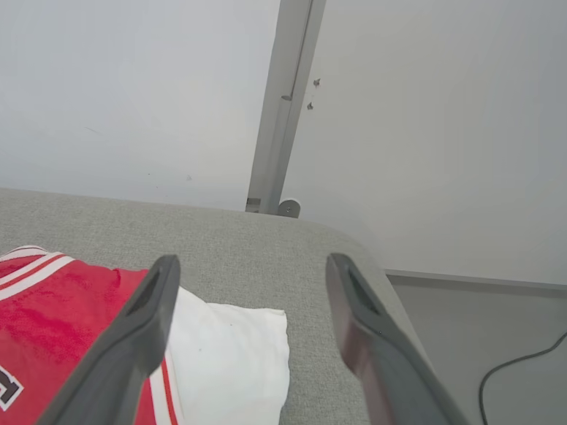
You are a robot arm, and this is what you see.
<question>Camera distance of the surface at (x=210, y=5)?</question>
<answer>approximately 17.9 inches</answer>
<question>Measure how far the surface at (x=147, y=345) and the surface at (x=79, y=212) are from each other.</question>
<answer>approximately 14.0 inches</answer>
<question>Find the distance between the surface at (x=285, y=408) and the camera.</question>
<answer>approximately 10.3 inches</answer>
